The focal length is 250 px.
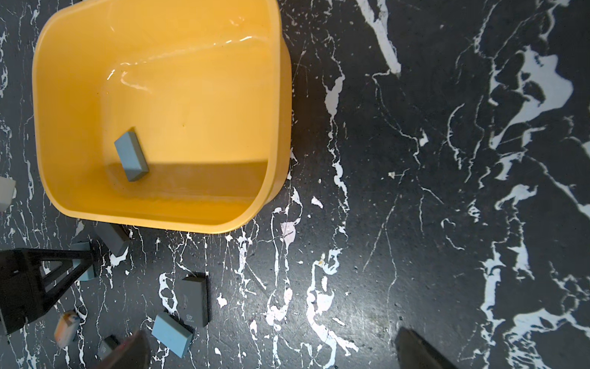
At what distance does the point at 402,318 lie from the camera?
0.634 feet

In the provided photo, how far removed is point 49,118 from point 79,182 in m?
0.06

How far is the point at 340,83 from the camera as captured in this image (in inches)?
7.98

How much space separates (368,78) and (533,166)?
4.58 inches

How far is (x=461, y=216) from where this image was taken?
0.594ft

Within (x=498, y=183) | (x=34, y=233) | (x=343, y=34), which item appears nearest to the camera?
(x=498, y=183)

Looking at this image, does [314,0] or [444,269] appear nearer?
[444,269]

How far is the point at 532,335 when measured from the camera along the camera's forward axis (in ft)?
0.56

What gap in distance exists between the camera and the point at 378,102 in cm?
19.5

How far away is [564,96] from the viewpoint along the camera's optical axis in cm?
16.5

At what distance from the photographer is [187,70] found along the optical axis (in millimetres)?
239

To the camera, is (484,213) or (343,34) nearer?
(484,213)

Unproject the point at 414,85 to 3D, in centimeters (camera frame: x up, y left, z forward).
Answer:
(6.4, -8.3, 18.8)

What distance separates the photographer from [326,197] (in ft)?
0.68

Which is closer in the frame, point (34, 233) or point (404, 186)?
point (404, 186)

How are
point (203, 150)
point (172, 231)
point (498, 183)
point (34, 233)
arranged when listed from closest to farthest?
point (498, 183), point (203, 150), point (172, 231), point (34, 233)

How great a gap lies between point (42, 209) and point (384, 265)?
1.444 feet

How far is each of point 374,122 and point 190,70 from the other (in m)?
0.17

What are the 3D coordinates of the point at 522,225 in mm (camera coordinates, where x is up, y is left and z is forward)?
(-25, -144, 171)

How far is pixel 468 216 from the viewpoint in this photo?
18.0 centimetres

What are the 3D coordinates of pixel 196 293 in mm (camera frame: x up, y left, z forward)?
(-100, 97, 238)

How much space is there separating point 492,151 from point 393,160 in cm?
5.8

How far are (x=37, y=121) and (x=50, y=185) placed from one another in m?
0.06
